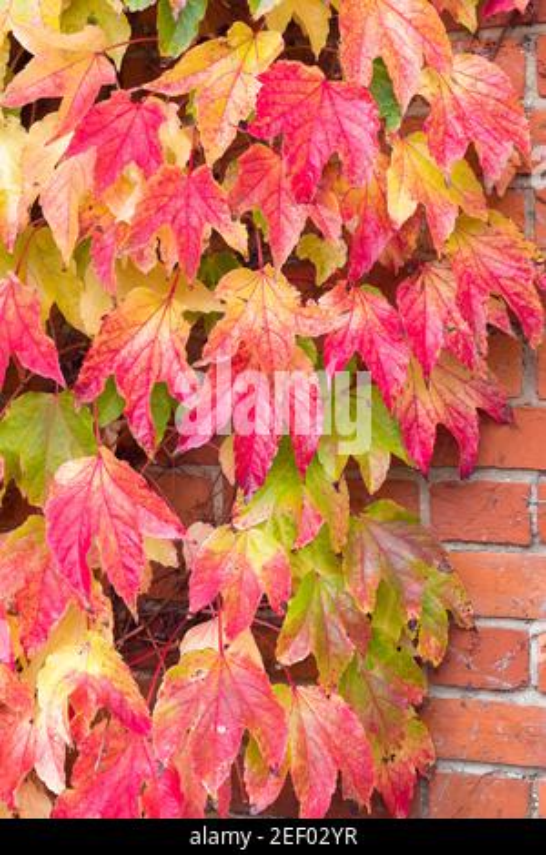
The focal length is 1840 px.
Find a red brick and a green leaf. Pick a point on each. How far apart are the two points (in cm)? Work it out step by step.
Red brick: at (477, 797), depth ≈ 190.5 cm
Green leaf: at (323, 615), depth ≈ 179.5 cm
Offset in the image plane ≈ 25.8 cm
Depth offset = 190.5 − 179.5 = 11.0 cm
Distance = √(offset in the image plane² + depth offset²) = √(25.8² + 11.0²) = 28.0 cm
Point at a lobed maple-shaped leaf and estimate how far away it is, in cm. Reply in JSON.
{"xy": [390, 719], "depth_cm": 185.0}
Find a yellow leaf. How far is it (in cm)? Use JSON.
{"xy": [222, 82], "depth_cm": 162.8}
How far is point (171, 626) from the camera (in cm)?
193.8
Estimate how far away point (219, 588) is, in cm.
169.7
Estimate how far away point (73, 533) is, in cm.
162.8
